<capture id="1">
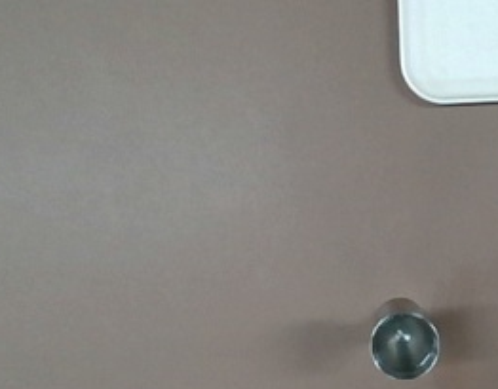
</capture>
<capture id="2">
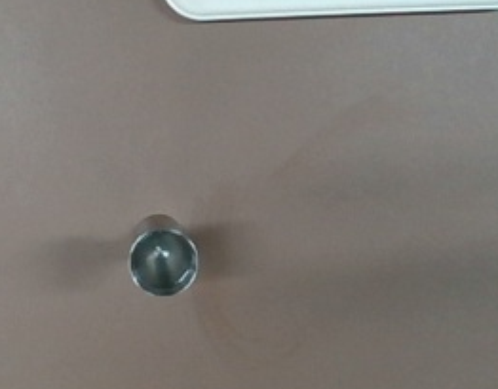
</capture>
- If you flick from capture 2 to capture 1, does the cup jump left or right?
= right
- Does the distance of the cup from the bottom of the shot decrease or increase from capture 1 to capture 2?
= increase
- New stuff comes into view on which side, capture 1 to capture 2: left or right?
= right
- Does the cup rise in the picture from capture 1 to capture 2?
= yes
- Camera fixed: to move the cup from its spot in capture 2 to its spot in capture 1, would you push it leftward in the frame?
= no
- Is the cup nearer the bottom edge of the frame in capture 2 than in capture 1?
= no
